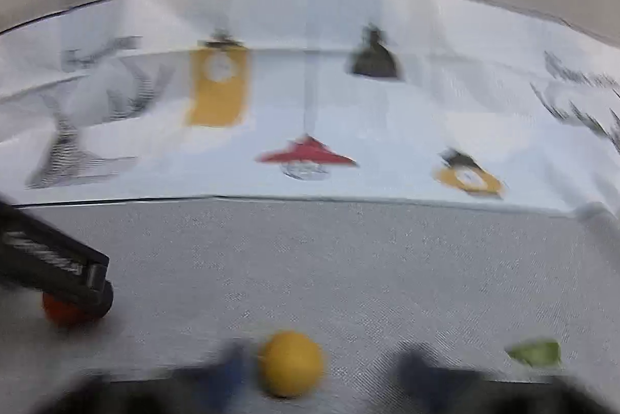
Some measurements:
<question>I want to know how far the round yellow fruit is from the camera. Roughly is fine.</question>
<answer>14 centimeters</answer>
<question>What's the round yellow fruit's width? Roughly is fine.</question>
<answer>3 centimeters</answer>
